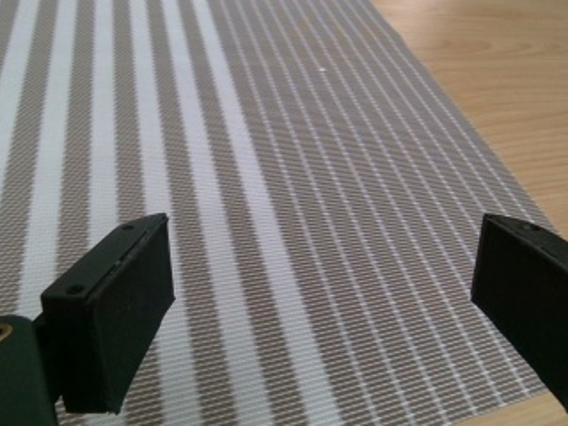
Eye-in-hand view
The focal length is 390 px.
Say which is nearer to the lens: point (474, 251) or point (398, 134).
point (474, 251)
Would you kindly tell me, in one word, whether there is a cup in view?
No
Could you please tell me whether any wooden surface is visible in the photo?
Yes, a light wood-grain surface is visible.
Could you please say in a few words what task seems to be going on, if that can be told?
No clear task; gripper is empty.
Looking at this photo, what's the depth of the spot at pixel (561, 98) (cm)?
30.0 centimetres
Need depth of the mat at pixel (206, 160) from the camera. In cm, please.
19.3 centimetres
How far does the camera sit from point (560, 128) (cm)?
27.2 centimetres
